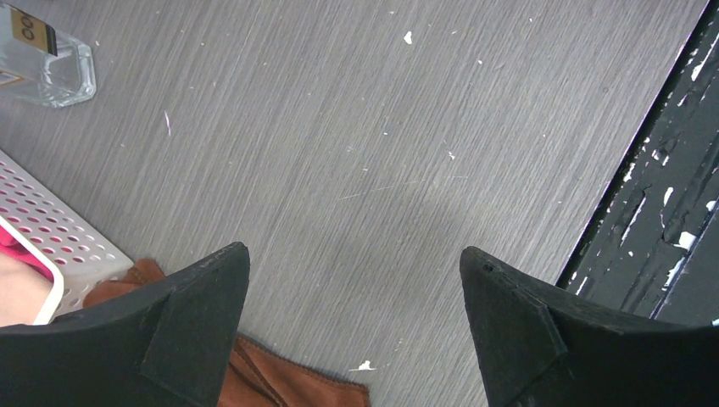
1. is the gripper right of the bottle at 46,59
Yes.
2. is the gripper right of the brown cloth at 268,381
Yes.
3. How far ahead of your fingertips is the bottle at 46,59, counting only the way the gripper faces? No need to be exact.
231 mm more.
